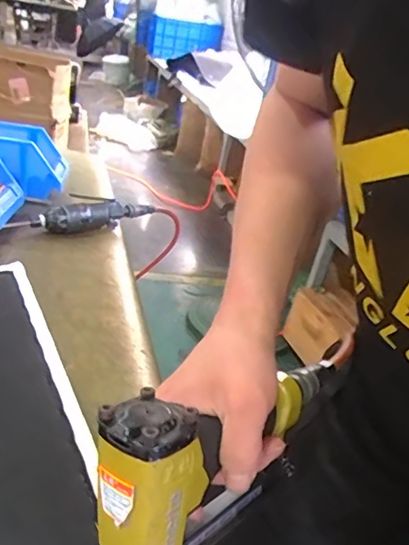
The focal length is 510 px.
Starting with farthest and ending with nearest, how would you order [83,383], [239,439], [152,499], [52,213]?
[52,213]
[83,383]
[239,439]
[152,499]

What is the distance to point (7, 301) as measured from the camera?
1.982 ft

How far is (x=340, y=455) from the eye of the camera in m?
0.529

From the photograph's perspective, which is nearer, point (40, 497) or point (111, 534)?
point (111, 534)

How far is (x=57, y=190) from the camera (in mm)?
1084

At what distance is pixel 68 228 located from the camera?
92.3cm

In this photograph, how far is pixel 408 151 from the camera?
253 mm

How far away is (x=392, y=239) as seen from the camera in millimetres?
277

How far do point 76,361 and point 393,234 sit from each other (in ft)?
1.341

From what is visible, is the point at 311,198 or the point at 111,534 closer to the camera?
the point at 111,534

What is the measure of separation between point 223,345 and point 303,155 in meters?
0.172

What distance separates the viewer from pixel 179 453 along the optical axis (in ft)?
0.815

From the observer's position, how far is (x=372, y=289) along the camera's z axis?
0.307 metres

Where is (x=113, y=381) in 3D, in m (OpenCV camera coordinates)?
(-0.105, 0.126, 0.566)

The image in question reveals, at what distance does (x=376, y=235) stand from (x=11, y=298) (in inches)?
18.27

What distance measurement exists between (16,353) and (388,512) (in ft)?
1.335

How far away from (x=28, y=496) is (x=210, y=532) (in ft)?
0.463

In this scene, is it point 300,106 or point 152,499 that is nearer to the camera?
point 152,499

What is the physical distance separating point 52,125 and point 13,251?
174.9 centimetres

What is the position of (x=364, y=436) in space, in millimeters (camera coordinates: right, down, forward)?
(160, 166, 513)

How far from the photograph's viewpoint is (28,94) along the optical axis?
228.6cm

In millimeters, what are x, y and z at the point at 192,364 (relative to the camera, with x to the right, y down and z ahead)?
(-8, 60, 325)

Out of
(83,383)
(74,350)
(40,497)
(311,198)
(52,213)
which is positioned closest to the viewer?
(40,497)
